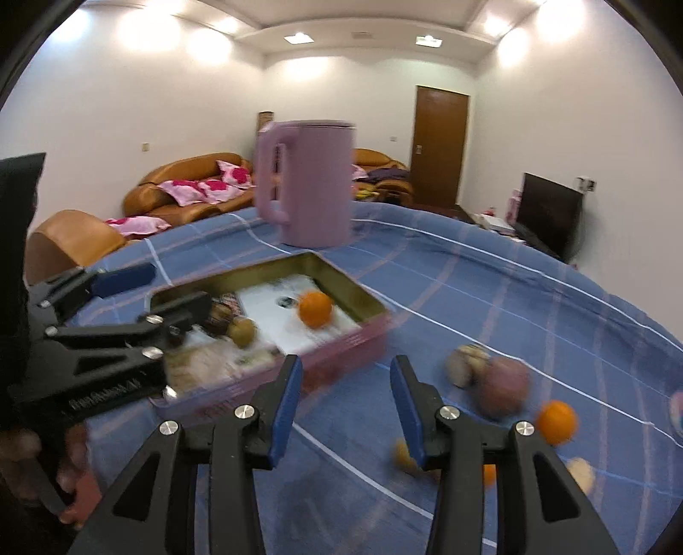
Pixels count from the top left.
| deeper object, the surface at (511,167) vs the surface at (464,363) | surface at (511,167) |
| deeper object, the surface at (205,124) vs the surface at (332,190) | surface at (205,124) |
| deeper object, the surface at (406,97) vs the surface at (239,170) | surface at (406,97) |
